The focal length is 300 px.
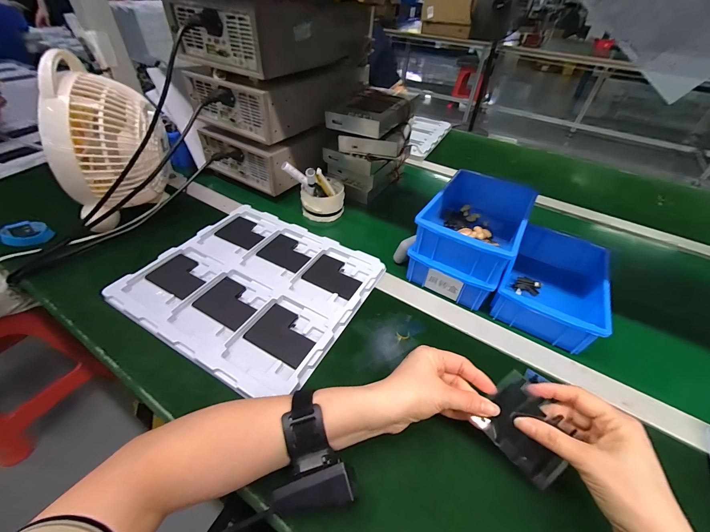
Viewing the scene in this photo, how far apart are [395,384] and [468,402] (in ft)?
0.242

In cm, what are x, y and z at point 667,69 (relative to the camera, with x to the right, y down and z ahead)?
(50.2, -31.6, 48.2)

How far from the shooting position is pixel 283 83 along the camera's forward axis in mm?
535

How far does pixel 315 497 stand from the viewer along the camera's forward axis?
0.249 metres

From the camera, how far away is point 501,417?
0.292 metres

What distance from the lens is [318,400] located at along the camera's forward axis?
275 mm

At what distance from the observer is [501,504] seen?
0.280 metres

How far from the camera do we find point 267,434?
257 millimetres

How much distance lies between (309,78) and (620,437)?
0.675 m

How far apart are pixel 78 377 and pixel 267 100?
103.9 cm

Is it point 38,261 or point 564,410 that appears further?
point 38,261

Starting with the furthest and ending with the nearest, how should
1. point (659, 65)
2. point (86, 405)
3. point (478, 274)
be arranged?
point (86, 405) → point (659, 65) → point (478, 274)

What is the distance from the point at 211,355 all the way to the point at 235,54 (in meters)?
0.475

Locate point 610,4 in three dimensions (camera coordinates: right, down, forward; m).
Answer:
(0.414, -0.423, 0.485)

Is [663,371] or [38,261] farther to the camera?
[663,371]

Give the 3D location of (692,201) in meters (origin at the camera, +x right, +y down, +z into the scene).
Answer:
(0.791, -0.152, 0.703)

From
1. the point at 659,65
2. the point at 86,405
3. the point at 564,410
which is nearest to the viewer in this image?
the point at 564,410

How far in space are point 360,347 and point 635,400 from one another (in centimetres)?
34.0

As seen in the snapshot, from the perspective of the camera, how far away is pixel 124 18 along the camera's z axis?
1.098 metres

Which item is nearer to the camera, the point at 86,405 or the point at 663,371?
the point at 663,371

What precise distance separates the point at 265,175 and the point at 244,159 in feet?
0.179

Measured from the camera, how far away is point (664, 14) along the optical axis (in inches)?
18.15

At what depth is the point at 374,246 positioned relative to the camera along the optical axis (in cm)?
68.9
